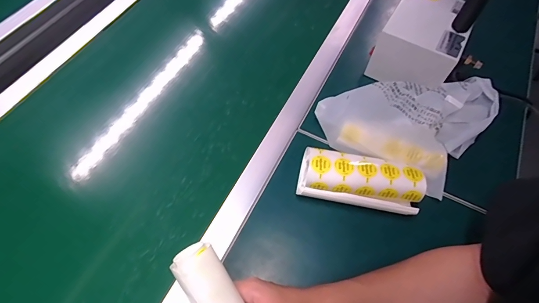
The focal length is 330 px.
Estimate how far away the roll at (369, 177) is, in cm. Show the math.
Opposite edges: (299, 170), (425, 193)
Actual size ~ 18.4 cm
Apparent size = sqrt((425 - 299)**2 + (193 - 170)**2) = 128 px
Distance from the camera = focal length * actual size / apparent size = 330 * 18.4 / 128 = 47.4 cm
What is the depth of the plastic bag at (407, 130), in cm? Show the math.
Opposite edges: (314, 111), (499, 111)
Actual size ~ 30.3 cm
Apparent size = 499 - 314 = 185 px
Distance from the camera = focal length * actual size / apparent size = 330 * 30.3 / 185 = 54.0 cm
